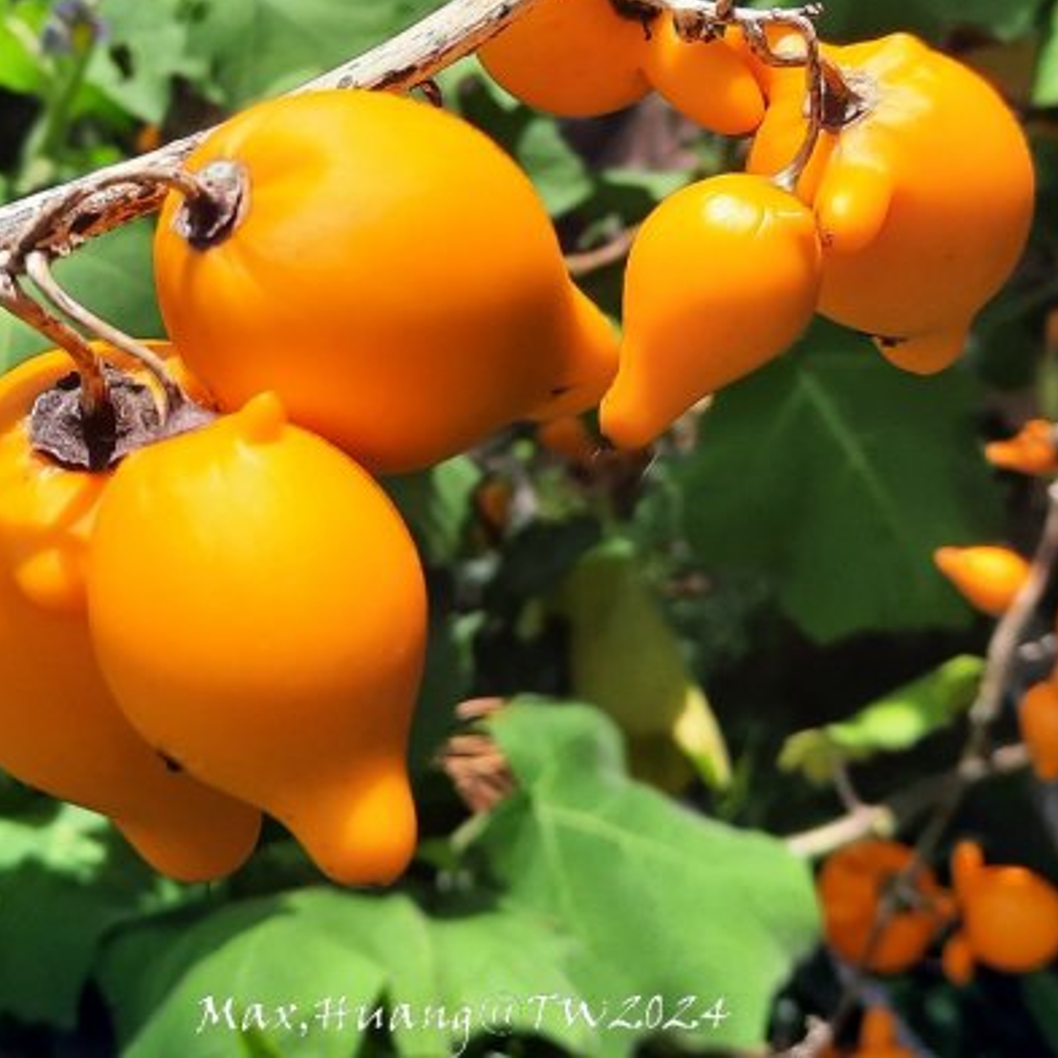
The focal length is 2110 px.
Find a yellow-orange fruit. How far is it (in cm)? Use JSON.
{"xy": [267, 628], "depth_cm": 23.2}
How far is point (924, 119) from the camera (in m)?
0.270
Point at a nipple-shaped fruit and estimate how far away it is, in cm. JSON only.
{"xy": [41, 633], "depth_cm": 25.4}
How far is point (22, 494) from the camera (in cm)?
25.2
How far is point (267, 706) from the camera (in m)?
0.235
